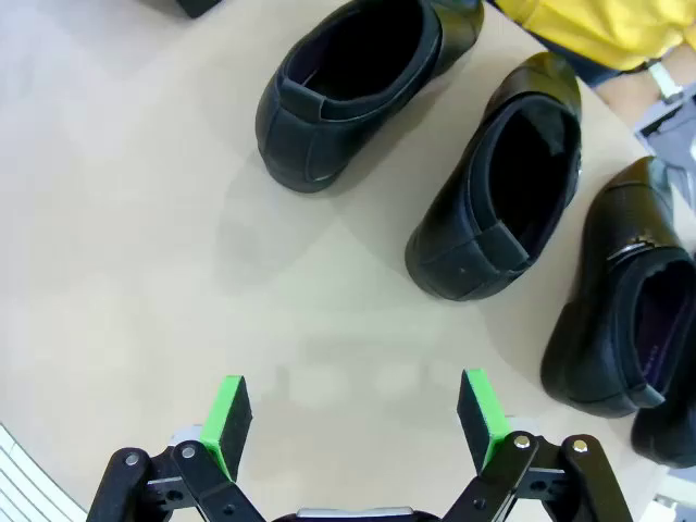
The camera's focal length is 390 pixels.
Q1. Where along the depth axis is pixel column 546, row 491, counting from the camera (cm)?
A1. 8

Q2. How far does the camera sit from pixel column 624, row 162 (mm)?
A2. 330

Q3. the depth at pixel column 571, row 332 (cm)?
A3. 26

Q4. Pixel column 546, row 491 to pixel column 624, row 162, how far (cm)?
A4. 38

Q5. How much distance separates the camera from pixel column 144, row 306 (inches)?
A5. 10

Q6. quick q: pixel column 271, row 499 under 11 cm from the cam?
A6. No

